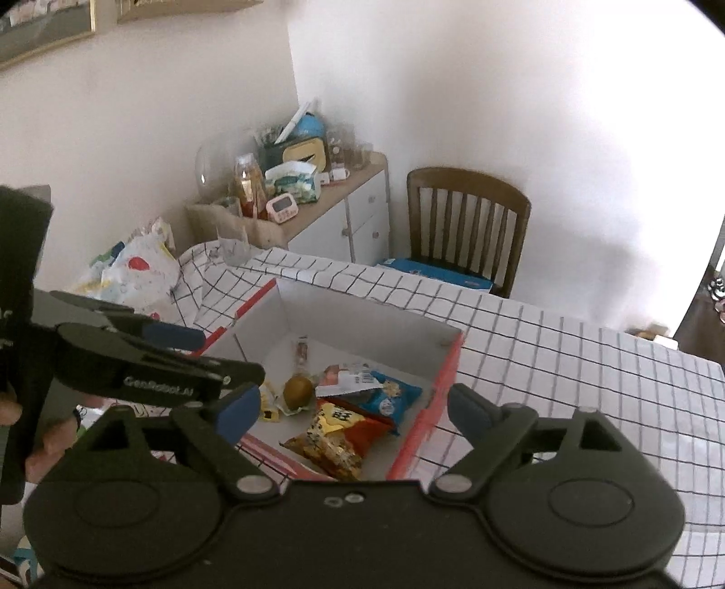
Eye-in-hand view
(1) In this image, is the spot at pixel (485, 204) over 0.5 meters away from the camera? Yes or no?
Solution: Yes.
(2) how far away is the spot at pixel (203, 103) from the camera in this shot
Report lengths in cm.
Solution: 75.8 centimeters.
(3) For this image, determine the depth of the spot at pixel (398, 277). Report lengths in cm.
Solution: 61.2 centimeters.
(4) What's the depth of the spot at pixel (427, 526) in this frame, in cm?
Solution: 4.6 centimeters.
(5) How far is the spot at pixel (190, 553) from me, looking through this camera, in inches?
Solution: 1.4 inches.
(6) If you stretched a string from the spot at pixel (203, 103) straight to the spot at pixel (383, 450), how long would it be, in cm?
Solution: 96.1 centimeters.
